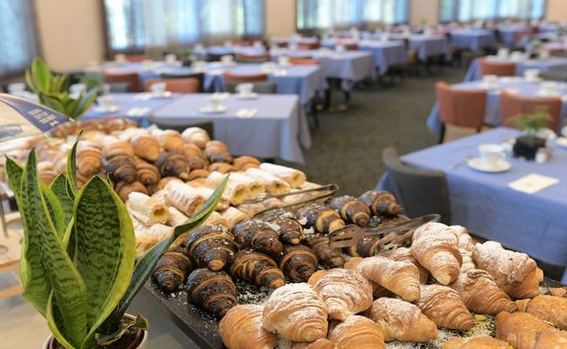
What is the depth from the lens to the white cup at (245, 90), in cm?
356.8
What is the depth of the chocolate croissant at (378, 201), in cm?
125.0
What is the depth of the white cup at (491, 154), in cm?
201.6
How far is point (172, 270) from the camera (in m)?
1.010
